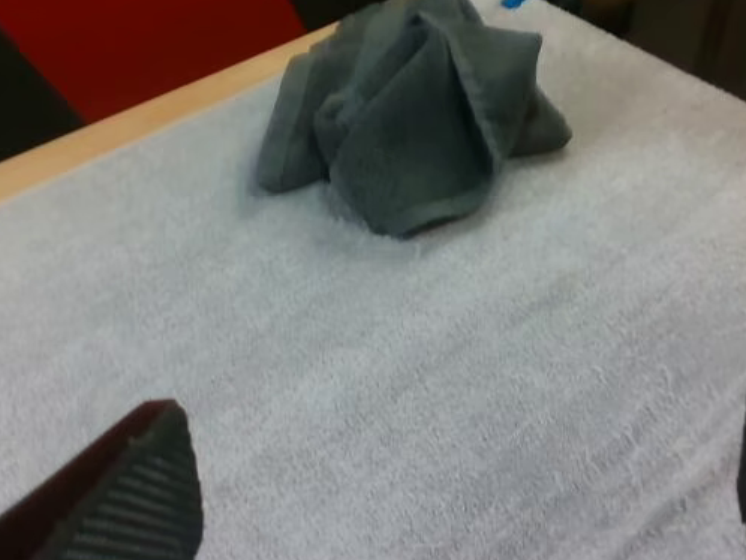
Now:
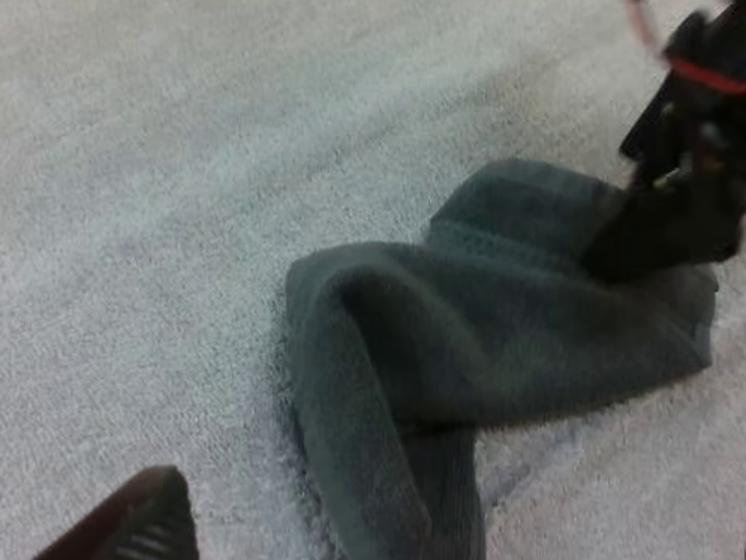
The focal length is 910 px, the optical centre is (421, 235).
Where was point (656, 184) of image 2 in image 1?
moved
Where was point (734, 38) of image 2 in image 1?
moved
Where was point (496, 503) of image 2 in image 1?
out of view
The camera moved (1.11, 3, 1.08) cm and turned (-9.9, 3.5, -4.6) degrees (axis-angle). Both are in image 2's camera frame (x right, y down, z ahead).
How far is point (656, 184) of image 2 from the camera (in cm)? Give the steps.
Same point in image 1: it moved, so can't triangulate
Depth by eye ≈ 39.9 cm
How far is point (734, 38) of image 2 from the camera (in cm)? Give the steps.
Same point in image 1: it moved, so can't triangulate
Depth by eye ≈ 33.8 cm
